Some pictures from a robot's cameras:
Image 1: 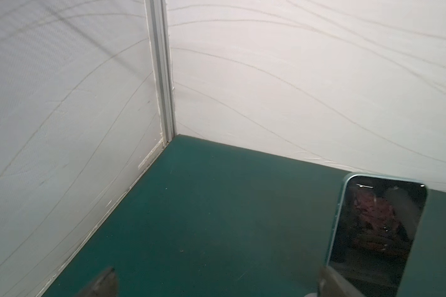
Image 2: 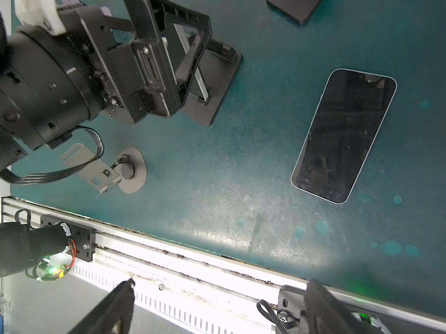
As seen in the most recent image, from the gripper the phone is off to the right.
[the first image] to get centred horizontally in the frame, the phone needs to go left.
